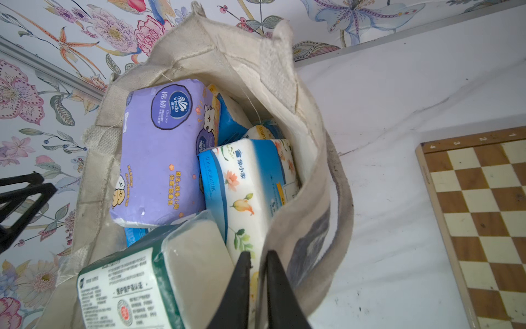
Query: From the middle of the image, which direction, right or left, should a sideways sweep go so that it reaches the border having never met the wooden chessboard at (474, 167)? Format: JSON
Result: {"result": "left"}
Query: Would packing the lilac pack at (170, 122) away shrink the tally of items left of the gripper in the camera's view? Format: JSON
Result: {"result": "yes"}
